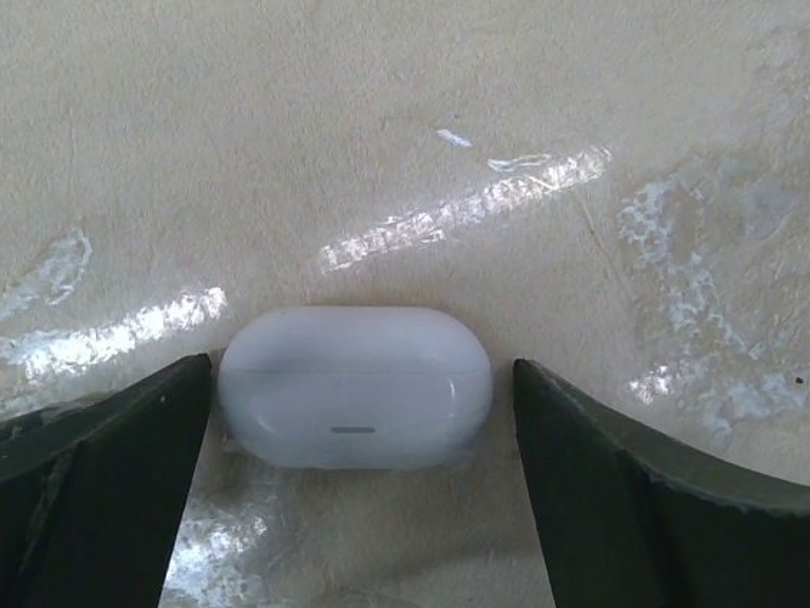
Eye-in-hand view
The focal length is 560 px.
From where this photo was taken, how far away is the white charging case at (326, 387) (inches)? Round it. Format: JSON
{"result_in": 5}

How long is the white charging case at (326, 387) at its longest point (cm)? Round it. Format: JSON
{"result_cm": 7}

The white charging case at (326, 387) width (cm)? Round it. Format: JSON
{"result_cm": 4}

